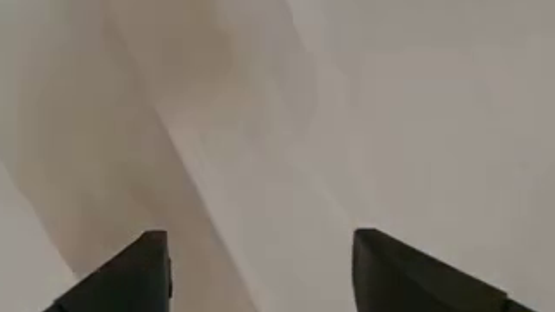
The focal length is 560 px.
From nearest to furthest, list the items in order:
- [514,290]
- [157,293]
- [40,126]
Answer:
1. [157,293]
2. [40,126]
3. [514,290]

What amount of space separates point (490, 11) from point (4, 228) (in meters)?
0.161

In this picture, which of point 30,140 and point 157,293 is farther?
point 30,140

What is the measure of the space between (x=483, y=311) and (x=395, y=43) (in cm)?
11.2

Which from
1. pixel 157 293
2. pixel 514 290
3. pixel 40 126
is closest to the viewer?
pixel 157 293

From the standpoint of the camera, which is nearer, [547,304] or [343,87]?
[343,87]

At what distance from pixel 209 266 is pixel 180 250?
11 mm

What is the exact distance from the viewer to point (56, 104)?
0.519 feet

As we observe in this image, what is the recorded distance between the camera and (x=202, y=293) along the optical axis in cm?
18.2

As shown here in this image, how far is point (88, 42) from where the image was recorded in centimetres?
15.6

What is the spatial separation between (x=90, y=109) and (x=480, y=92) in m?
0.119

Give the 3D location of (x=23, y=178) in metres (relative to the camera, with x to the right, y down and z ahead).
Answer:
(-0.077, 0.007, 0.162)

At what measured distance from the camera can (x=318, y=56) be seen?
6.69 inches

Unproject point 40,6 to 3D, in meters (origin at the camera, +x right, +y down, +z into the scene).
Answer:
(-0.066, -0.042, 0.151)

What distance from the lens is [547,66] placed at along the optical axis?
0.185 m

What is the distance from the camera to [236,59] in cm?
16.5

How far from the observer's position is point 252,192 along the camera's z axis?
177 millimetres

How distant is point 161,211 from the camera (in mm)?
172

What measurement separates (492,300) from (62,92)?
126 millimetres

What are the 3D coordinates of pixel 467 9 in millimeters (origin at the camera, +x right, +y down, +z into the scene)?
(56, -43, 175)

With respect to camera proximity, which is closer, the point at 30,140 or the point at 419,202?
the point at 30,140

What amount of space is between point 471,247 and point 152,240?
0.132 metres

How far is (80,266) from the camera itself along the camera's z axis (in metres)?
0.172
